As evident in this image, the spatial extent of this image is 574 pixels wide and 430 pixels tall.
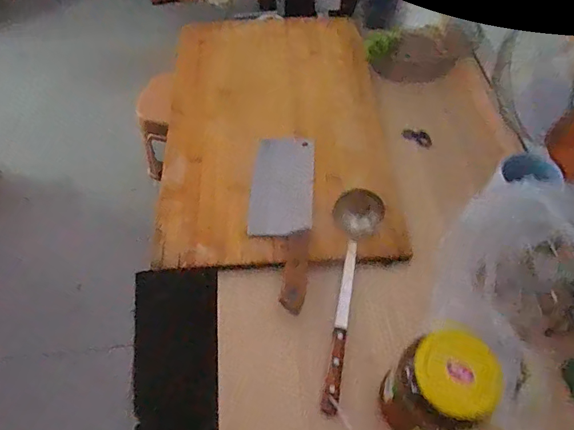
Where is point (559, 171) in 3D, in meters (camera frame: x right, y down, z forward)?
(0.341, -0.054, 0.524)

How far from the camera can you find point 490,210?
53.3cm

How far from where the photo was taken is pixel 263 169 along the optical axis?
0.642m

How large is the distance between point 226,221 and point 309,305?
0.176 meters

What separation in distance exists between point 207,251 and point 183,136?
0.714ft

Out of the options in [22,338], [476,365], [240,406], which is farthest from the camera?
[22,338]

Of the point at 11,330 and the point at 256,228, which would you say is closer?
the point at 256,228

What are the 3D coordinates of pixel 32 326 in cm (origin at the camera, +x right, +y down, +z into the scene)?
(-80.3, 35.0, 131.7)

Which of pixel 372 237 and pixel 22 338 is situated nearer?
pixel 372 237

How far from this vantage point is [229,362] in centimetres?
51.4

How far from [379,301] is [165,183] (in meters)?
0.363

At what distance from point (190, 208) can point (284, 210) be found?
0.142 meters

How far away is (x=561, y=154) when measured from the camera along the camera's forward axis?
0.546 meters

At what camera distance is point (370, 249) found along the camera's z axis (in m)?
0.590

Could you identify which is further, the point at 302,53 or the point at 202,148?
the point at 302,53

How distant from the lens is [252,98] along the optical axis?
29.99 inches

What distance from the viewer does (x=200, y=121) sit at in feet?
2.342

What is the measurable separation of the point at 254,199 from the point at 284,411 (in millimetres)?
290

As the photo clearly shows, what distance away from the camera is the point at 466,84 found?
2.562 ft

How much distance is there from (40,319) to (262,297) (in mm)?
1115

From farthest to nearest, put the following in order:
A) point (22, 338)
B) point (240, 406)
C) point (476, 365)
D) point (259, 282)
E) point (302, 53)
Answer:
point (22, 338) → point (302, 53) → point (259, 282) → point (240, 406) → point (476, 365)

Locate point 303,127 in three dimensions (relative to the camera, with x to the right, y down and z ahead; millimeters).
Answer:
(29, -153, 733)

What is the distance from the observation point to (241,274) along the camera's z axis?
1.869 feet
